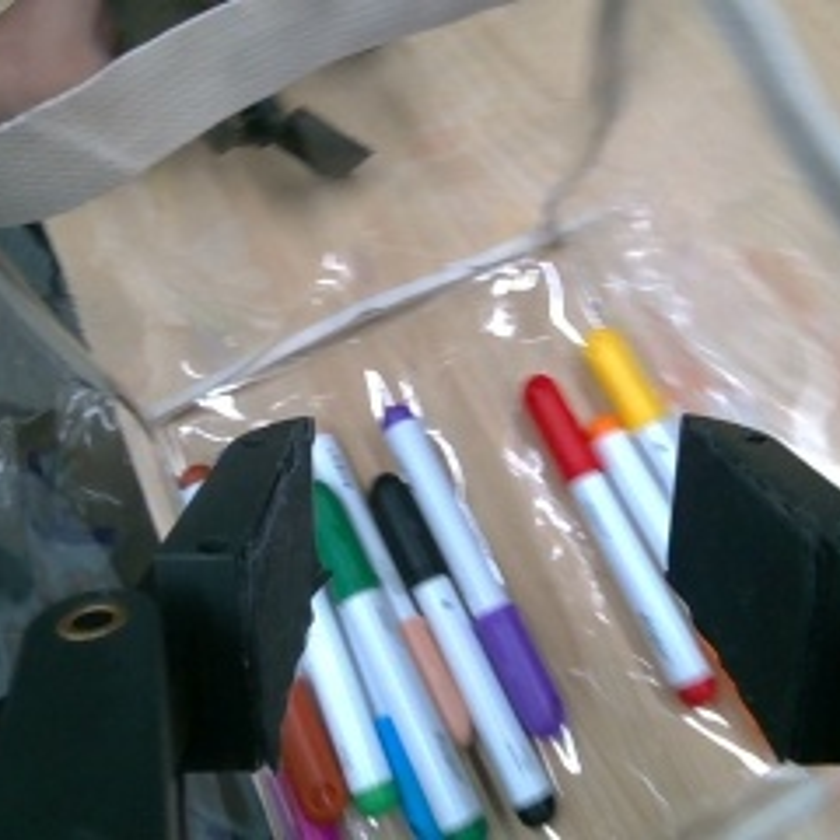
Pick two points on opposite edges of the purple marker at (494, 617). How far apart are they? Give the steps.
True size ≈ 13.5 cm
Endpoints: (392, 406), (551, 733)
Size in the image = √((551 − 392)² + (733 − 406)²) = 364 px
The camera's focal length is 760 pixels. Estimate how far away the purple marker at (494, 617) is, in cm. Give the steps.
Distance = focal length × true size ÷ size in the image = 760 × 13.5 ÷ 364 = 28.2 cm
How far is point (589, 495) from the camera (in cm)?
28.8
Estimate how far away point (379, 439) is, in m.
0.31
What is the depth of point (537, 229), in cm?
34.2
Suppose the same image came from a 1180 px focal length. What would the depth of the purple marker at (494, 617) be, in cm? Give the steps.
Distance = focal length × true size ÷ size in the image = 1180 × 13.5 ÷ 364 = 43.8 cm
